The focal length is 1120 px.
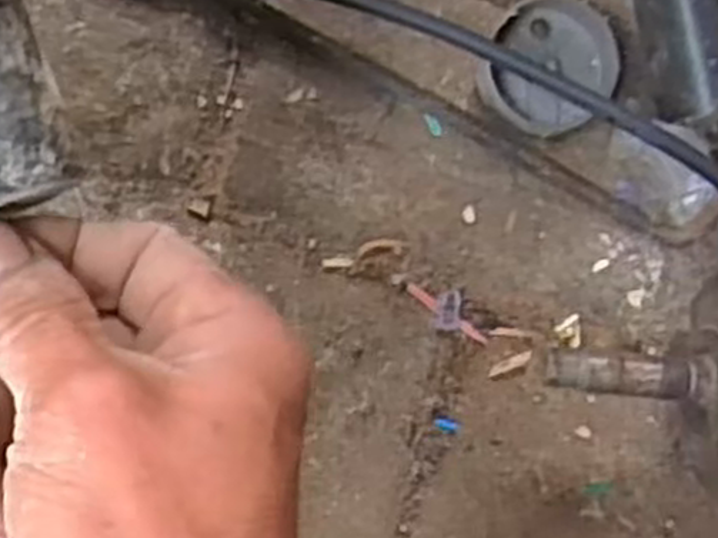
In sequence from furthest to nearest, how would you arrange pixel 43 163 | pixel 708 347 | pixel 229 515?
pixel 708 347 → pixel 43 163 → pixel 229 515

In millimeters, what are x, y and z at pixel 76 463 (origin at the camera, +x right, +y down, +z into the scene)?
(-55, 38, 215)

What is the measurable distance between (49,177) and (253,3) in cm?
21.6

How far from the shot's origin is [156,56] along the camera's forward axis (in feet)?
1.465

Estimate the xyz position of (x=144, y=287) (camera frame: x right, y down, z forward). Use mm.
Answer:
(-51, 4, 266)

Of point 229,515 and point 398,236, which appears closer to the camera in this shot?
point 229,515

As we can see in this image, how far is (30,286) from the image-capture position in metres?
0.251

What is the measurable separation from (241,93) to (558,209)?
5.49 inches

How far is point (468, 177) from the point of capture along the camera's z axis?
0.461 m

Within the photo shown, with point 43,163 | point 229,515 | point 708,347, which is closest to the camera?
point 229,515

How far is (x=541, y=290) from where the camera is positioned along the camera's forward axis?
46.7cm

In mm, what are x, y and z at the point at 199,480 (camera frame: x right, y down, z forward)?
(-32, 42, 220)

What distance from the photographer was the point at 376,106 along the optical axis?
1.500 ft

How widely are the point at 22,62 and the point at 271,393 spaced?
0.306ft

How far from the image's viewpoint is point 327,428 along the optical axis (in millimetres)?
456

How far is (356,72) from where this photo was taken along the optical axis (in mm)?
453

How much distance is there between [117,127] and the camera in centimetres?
44.5

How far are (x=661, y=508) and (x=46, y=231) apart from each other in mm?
309

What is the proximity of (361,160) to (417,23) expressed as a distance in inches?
2.32

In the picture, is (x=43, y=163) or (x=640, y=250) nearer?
(x=43, y=163)

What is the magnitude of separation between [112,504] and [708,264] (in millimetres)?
327

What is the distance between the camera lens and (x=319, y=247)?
0.456 m
